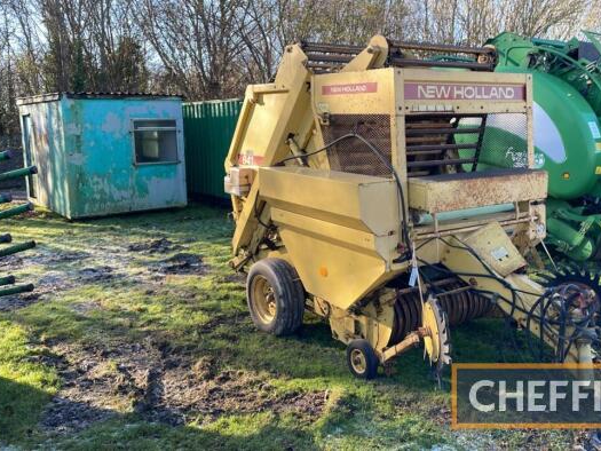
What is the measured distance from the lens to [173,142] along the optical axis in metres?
11.8

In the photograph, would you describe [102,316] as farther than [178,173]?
No

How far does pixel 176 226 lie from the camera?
1064 cm

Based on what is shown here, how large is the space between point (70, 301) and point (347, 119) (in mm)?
3730

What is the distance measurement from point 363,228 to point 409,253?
1.12ft

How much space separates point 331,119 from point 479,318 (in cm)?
215

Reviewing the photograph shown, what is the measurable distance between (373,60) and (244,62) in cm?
1450

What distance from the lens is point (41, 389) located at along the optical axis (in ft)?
14.1

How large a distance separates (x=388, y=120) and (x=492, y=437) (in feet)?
6.72

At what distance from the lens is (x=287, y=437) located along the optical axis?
3.58 meters

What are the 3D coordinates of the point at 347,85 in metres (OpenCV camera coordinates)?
(0.32, -0.97, 4.19)

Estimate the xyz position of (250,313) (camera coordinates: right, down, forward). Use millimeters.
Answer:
(-456, 794, 5508)

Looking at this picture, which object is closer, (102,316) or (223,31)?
(102,316)

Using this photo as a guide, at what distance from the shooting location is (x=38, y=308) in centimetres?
618

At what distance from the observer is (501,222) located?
4399 millimetres

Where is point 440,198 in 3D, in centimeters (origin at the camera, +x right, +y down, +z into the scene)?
(90, -17, 390)

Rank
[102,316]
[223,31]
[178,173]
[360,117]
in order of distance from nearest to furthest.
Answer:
[360,117] < [102,316] < [178,173] < [223,31]

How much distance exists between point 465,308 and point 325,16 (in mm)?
14235

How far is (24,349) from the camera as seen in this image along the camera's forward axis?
5049 mm

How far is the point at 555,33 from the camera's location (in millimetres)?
18128

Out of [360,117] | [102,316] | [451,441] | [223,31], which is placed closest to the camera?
[451,441]

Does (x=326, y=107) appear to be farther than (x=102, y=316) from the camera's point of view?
No

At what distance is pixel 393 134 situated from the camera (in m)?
3.88
